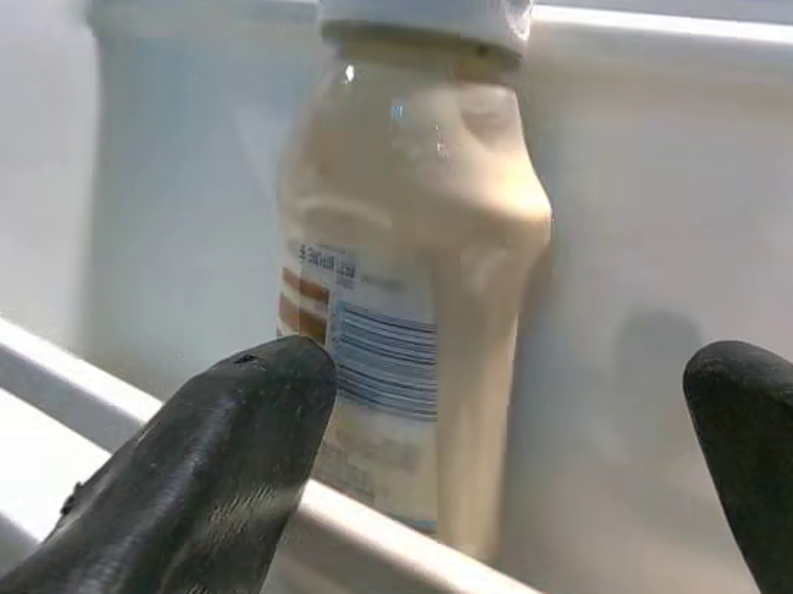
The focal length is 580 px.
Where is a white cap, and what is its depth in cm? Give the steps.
Position in the image: (494, 19)
Endpoints: (321, 23), (528, 23)
Span in pixels = 528 - 321 = 207 px
Real span ≈ 3.6 cm
Distance from the camera = focal length × real span / span in pixels = 580 × 3.6 / 207 = 10.1 cm
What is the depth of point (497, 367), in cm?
11.1
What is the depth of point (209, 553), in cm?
6.1
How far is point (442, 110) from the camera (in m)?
0.098
